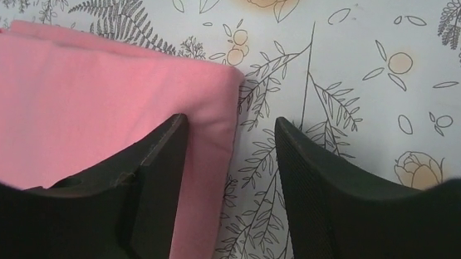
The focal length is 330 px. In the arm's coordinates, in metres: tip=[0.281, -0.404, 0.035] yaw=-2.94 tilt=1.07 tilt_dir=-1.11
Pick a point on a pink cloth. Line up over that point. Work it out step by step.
Pink cloth: at (73, 96)
Where the gripper would land: (235, 122)
Offset right in the image ≈ -0.098 m
Offset up in the image ≈ 0.015 m
Image right, in the arm's axes = (cos(yaw), sin(yaw)) = (cos(-2.94), sin(-2.94)) = (-0.980, -0.200)
Image up, in the arm's axes = (-sin(yaw), cos(yaw)) = (0.200, -0.980)
Move = offset right · image right + offset up · image up = -0.098 · (-0.980, -0.200) + 0.015 · (0.200, -0.980) = (0.099, 0.005) m
Target = tip + move = (0.281, -0.404) + (0.099, 0.005) = (0.380, -0.399) m
Length of the move = √(0.099² + 0.005²) = 0.099 m
Lined up already (within 0.02 m)? 0.099 ≥ 0.02, so no
